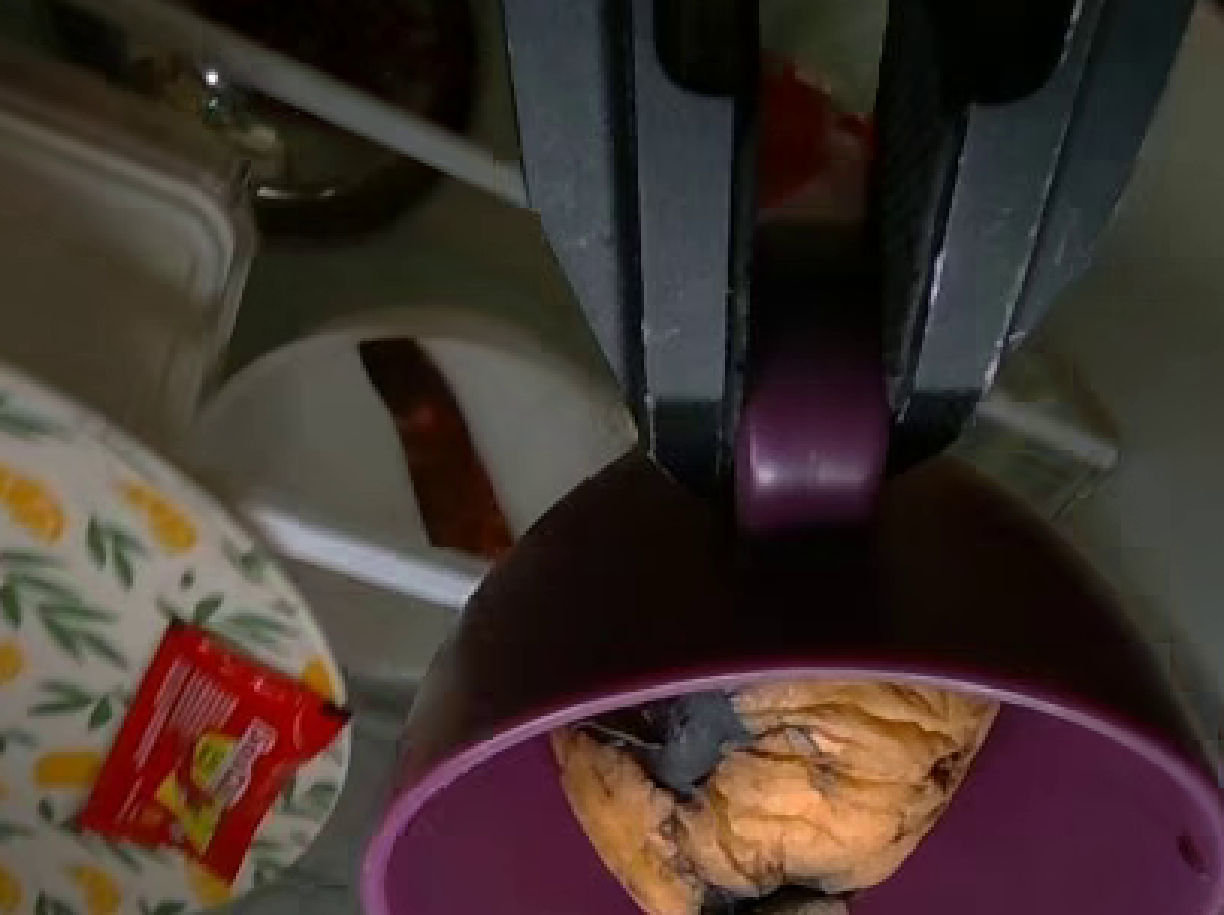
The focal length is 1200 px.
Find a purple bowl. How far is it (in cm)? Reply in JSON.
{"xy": [1080, 865], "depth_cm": 14.6}
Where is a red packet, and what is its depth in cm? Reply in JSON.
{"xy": [225, 753], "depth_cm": 24.2}
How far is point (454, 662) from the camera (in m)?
0.110
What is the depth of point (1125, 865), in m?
0.139
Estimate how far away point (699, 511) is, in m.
0.101
